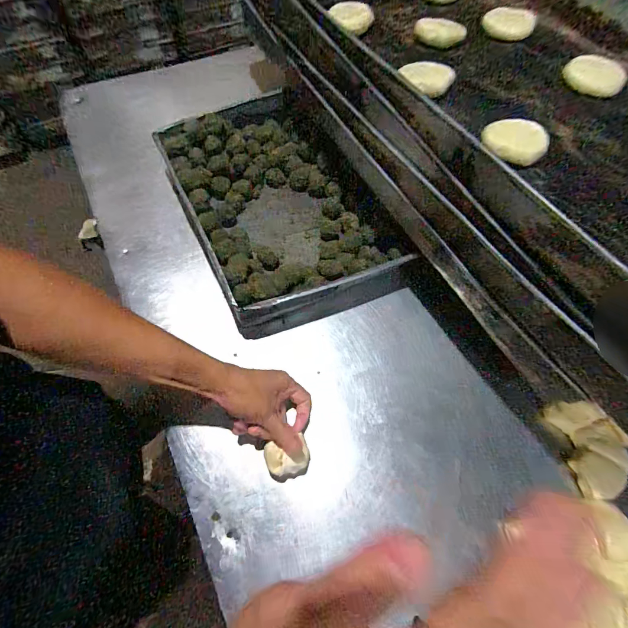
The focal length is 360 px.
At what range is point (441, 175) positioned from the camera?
40.1 centimetres

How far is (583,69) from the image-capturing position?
0.48m

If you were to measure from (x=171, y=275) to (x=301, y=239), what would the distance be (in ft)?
0.69

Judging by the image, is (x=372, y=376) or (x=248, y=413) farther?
(x=372, y=376)

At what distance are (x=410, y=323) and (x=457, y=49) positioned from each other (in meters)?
0.41

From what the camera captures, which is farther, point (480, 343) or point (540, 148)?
point (480, 343)

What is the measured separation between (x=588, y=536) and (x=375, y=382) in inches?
11.57

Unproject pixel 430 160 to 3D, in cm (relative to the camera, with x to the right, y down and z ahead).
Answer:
(12.7, -16.9, 40.5)

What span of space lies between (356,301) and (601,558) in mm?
417

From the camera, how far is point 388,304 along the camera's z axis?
1.767 ft

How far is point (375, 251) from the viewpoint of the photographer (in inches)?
21.33

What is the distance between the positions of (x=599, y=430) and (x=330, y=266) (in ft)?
1.33

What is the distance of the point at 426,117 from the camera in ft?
1.26

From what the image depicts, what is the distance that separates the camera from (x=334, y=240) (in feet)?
1.86

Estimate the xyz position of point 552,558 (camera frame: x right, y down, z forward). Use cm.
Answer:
(27.9, 28.8, 41.5)

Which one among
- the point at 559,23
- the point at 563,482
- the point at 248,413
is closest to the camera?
the point at 248,413

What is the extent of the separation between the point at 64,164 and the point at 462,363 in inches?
25.48

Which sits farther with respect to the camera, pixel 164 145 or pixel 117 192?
pixel 117 192

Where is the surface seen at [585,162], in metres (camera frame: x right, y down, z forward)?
(0.315, -0.175, 0.433)

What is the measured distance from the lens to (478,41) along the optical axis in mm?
567

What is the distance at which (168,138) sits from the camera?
562mm

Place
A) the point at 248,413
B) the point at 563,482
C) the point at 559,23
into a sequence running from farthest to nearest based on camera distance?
the point at 559,23 > the point at 563,482 > the point at 248,413

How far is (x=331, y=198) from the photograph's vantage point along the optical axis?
60.7cm
